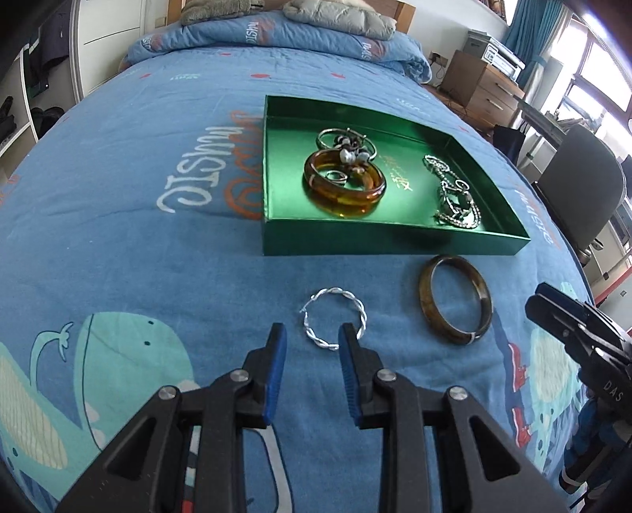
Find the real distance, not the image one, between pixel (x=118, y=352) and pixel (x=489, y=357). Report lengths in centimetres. 26.9
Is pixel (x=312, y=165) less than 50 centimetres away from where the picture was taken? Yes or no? yes
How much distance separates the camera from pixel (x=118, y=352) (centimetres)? 10.7
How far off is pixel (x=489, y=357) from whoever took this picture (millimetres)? 149
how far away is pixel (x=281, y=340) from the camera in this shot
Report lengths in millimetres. 105
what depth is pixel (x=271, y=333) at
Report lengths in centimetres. 10.9
